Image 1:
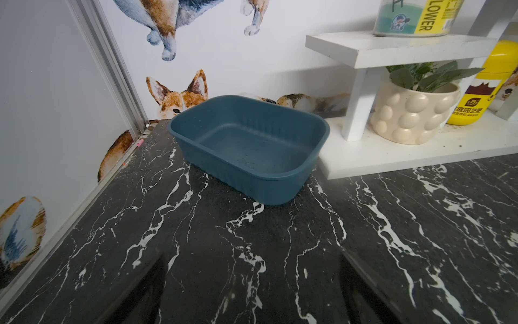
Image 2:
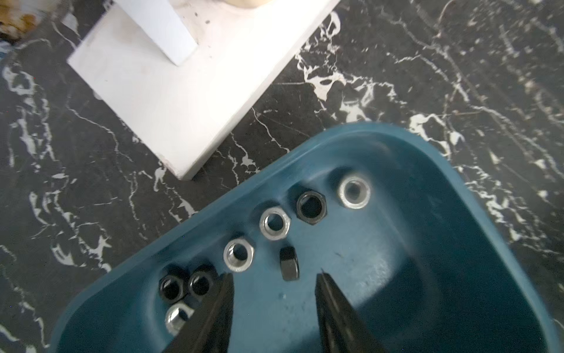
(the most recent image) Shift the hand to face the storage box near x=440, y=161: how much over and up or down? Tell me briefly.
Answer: It needs 8.0 cm right and 4.8 cm up.
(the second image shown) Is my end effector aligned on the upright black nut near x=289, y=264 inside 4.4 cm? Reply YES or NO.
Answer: YES
